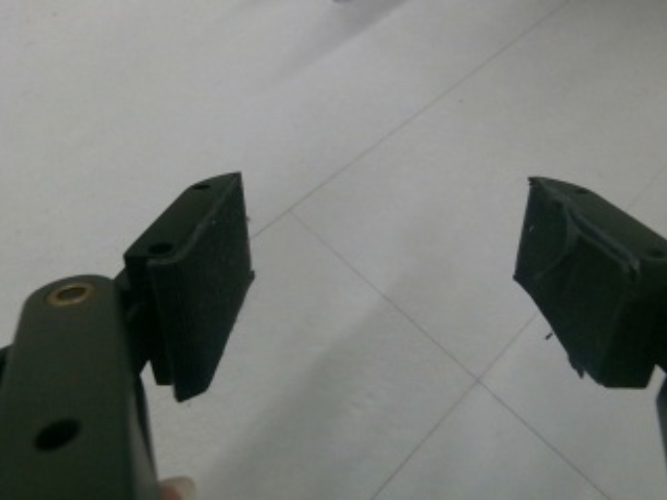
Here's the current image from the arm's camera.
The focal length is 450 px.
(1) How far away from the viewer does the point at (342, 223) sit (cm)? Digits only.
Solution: 16.8
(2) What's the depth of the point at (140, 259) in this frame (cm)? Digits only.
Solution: 7.6
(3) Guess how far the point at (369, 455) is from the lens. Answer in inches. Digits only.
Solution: 5.0
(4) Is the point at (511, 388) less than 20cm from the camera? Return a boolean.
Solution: true
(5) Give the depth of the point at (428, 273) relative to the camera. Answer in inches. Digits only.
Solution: 6.1
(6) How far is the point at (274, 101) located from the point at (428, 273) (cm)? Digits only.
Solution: 11.1
